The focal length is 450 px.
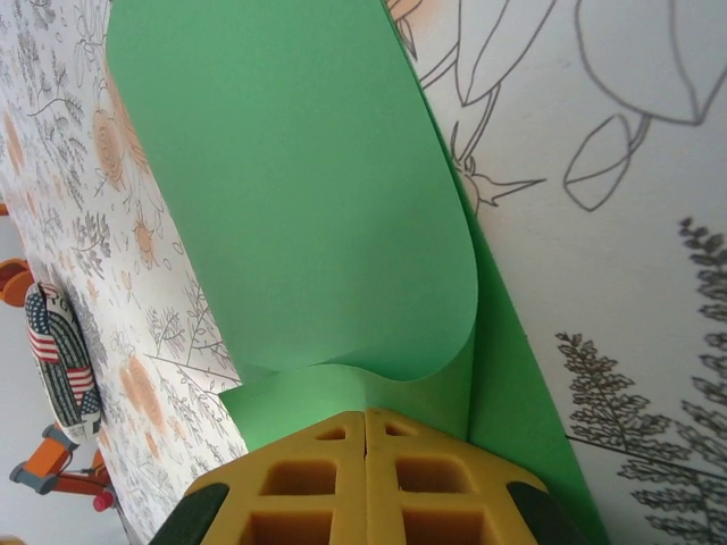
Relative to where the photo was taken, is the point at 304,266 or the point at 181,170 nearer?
the point at 304,266

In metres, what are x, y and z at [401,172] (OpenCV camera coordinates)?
(0.006, -0.015, 0.067)

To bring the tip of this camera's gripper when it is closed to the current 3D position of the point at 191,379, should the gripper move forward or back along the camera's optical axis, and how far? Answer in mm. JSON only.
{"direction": "forward", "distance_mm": 86}

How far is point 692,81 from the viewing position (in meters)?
0.040

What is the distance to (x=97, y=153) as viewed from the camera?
18.2 cm

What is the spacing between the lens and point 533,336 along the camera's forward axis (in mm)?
60

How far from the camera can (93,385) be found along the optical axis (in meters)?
0.383

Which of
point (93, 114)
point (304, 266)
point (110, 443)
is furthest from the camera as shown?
point (110, 443)

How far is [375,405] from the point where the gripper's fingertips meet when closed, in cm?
0.8

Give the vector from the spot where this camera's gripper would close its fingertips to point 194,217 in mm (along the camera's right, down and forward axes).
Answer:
(-49, -50, 33)

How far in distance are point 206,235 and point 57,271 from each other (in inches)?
12.48

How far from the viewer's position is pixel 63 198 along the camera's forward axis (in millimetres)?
257

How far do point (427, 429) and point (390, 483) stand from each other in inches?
0.73

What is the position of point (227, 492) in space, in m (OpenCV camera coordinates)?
(-0.019, 0.031, 0.062)

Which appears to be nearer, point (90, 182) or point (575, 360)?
point (575, 360)

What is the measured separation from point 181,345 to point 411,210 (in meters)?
0.140

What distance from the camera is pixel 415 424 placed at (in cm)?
8.3

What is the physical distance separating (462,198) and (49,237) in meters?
0.377

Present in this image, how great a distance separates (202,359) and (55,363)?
0.274 m

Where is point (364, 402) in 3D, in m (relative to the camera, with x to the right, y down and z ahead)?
(0.000, 0.027, 0.093)

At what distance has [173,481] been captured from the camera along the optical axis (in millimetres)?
269

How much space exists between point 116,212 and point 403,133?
16.5 centimetres

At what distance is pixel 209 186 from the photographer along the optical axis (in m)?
0.114

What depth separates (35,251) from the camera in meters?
0.422

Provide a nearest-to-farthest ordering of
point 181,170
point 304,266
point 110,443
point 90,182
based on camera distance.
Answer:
point 304,266, point 181,170, point 90,182, point 110,443

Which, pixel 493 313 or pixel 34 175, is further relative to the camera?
pixel 34 175

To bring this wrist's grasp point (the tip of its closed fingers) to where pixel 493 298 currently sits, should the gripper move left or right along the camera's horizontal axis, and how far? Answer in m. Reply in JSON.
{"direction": "right", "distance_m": 0.017}
